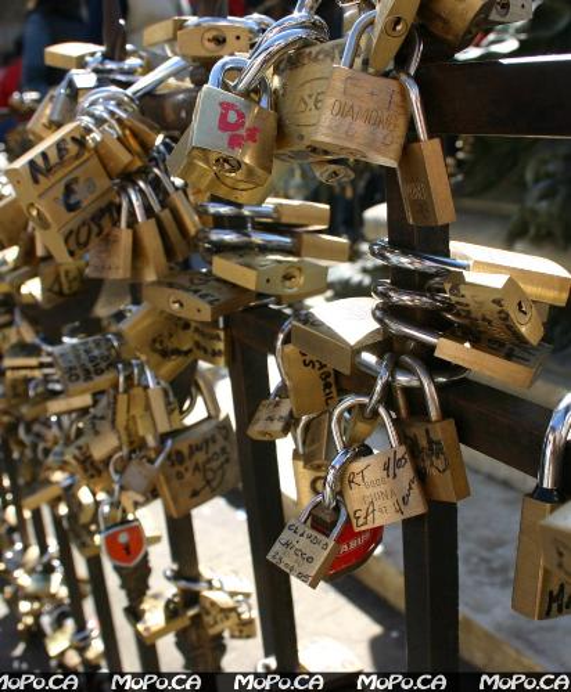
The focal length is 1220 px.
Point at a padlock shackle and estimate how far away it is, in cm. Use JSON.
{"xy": [272, 57], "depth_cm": 58.4}
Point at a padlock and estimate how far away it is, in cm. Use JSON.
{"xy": [473, 350], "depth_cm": 55.1}
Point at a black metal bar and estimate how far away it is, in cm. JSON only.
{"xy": [440, 515], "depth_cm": 60.7}
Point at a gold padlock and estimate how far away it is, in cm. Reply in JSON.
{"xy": [362, 110], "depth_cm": 53.7}
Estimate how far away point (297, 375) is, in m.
0.642
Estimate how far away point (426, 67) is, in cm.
54.8
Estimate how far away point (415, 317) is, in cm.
58.7
